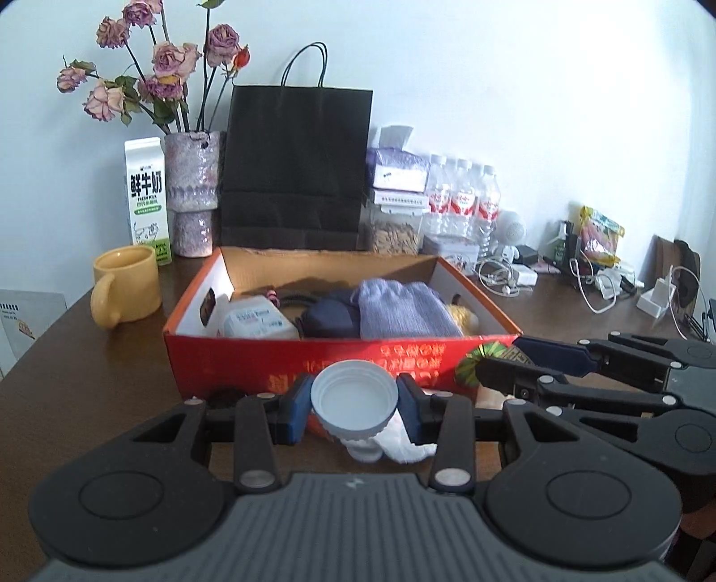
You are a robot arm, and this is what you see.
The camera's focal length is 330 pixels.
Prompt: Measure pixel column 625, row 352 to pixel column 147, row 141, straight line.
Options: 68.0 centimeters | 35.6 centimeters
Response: 68.0 centimeters

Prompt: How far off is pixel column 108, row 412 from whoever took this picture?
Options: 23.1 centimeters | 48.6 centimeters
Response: 23.1 centimeters

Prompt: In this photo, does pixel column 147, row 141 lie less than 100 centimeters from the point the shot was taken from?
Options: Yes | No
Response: Yes

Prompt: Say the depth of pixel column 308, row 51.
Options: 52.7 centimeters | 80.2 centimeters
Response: 52.7 centimeters

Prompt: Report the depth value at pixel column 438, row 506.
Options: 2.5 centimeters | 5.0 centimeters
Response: 5.0 centimeters

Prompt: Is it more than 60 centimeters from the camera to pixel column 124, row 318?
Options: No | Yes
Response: No

